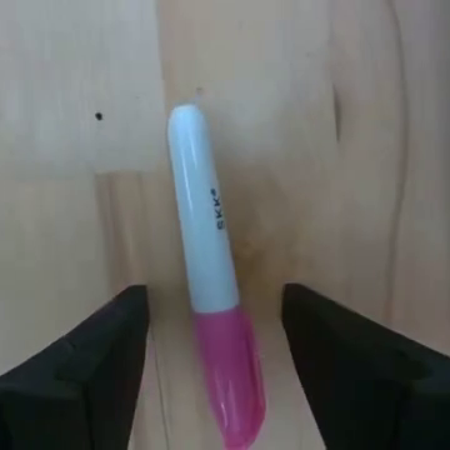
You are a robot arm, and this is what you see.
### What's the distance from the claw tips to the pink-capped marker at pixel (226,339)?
21 millimeters.

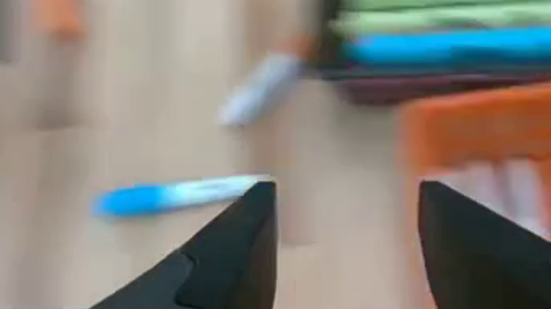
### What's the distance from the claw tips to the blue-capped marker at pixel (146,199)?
181 millimeters.

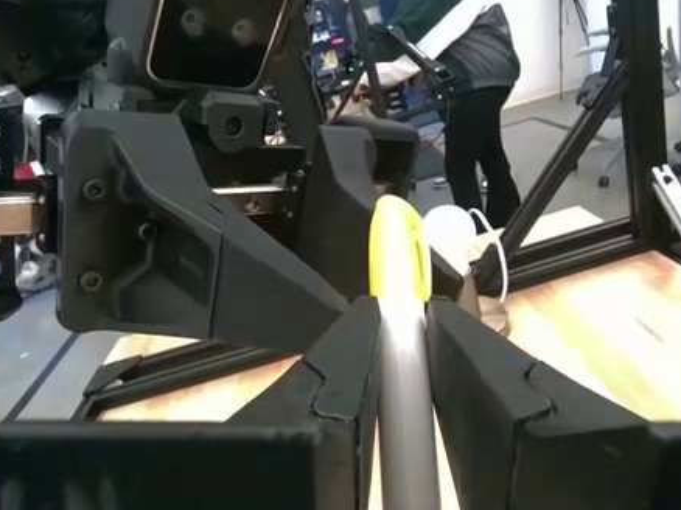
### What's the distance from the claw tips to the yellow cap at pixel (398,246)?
18 millimeters.

